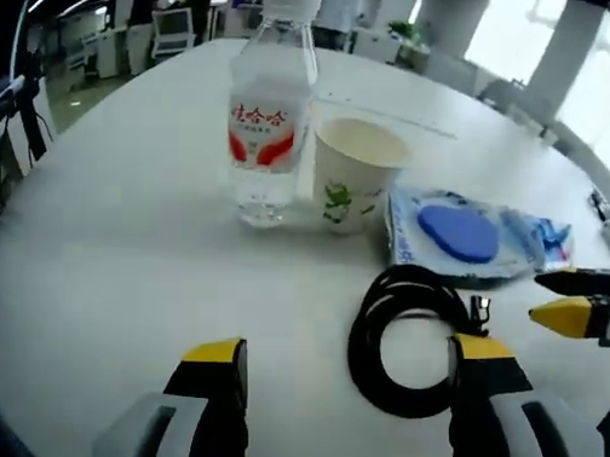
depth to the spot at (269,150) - 6 inches.
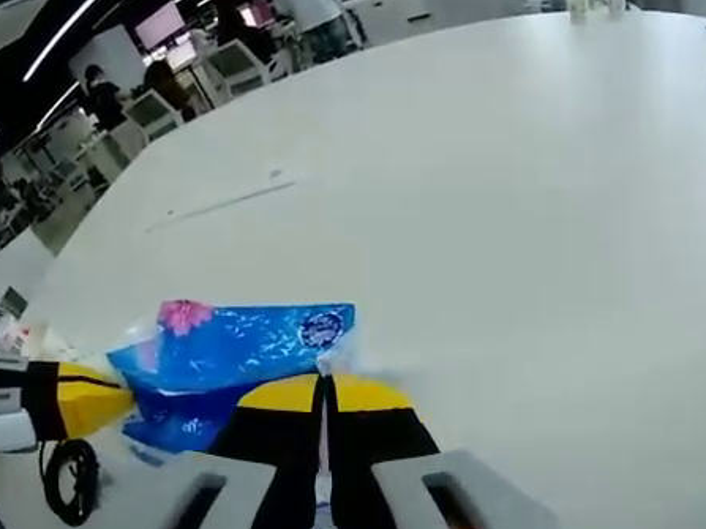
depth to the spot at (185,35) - 98 inches.
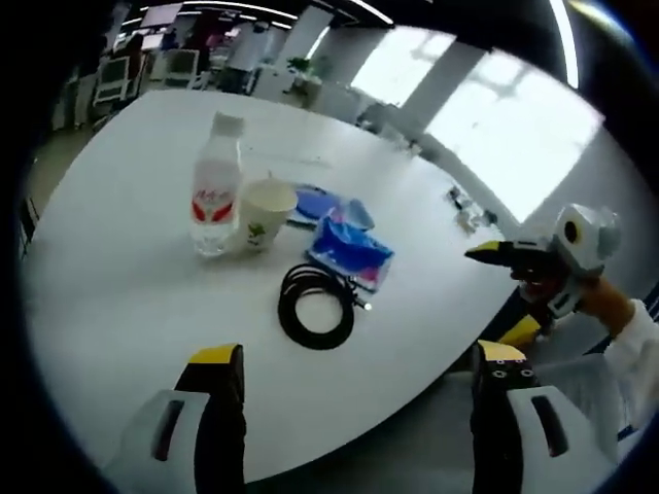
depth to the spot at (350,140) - 34 inches.
